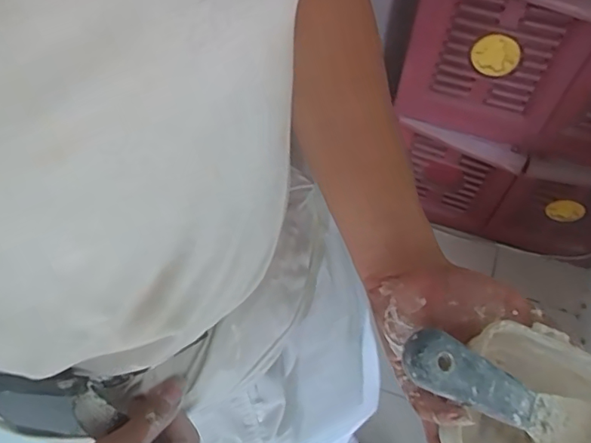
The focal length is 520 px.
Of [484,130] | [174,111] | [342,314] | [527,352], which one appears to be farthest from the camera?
[484,130]

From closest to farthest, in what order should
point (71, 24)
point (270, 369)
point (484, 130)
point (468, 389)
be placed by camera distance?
point (71, 24) → point (468, 389) → point (270, 369) → point (484, 130)

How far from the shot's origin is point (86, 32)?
167mm

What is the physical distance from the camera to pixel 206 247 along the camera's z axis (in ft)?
0.914

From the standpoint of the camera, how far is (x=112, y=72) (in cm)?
18.1

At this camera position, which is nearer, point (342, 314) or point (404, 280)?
point (404, 280)

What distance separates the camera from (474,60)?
1.112 meters

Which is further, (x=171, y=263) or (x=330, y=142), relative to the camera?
(x=330, y=142)

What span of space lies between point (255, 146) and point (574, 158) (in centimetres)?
113.4

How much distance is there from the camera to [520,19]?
99.0 cm

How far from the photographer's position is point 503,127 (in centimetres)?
119.8

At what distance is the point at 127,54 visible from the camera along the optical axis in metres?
0.181

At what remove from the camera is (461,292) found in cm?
35.5

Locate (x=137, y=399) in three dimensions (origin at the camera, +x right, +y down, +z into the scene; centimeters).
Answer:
(-11.2, 12.8, 36.4)

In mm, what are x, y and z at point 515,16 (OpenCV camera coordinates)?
(409, -376, 989)

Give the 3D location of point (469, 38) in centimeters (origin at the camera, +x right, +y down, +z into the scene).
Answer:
(34.9, -36.1, 106.6)

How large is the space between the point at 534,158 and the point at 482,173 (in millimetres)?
140

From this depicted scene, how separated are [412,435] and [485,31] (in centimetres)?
93.7

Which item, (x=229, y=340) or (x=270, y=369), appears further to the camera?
(x=270, y=369)

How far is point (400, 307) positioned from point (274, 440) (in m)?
0.221

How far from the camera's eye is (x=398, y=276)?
36.4cm

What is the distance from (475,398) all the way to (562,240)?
132.4 cm

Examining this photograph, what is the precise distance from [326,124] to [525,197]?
1166mm
